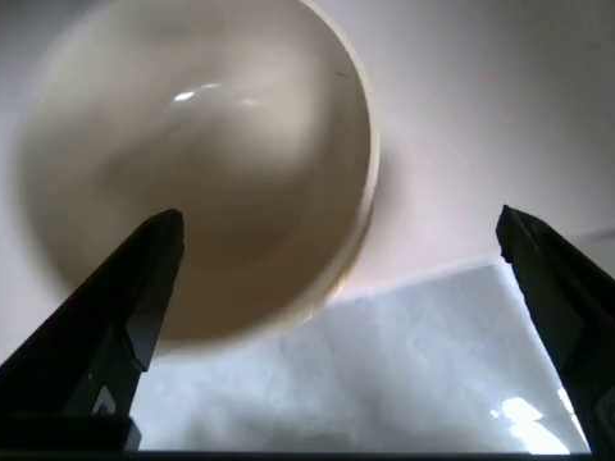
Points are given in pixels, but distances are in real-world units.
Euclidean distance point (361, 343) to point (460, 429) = 17.5 centimeters
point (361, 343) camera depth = 60.8 centimeters
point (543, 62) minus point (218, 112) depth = -4.5 centimeters
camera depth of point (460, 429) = 57.2 centimeters
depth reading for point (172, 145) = 25.3 centimeters
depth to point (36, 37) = 28.3 centimeters
